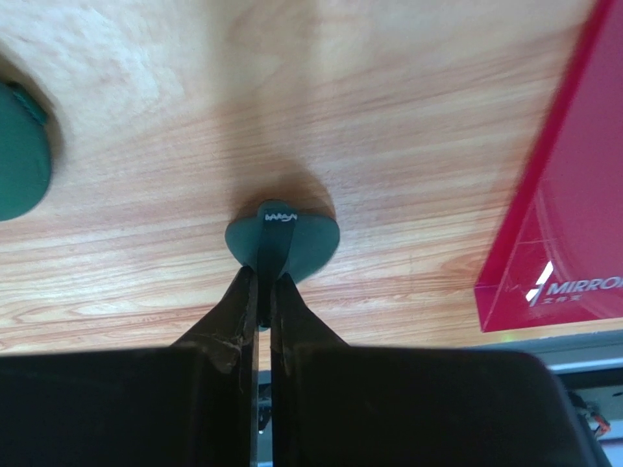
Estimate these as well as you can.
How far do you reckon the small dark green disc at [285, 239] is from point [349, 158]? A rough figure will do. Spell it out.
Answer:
Three centimetres.
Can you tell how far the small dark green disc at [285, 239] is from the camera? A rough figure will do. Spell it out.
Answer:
Thirteen centimetres.
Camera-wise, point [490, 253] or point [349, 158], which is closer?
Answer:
Point [349, 158].
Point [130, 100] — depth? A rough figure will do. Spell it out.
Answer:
Ten centimetres.
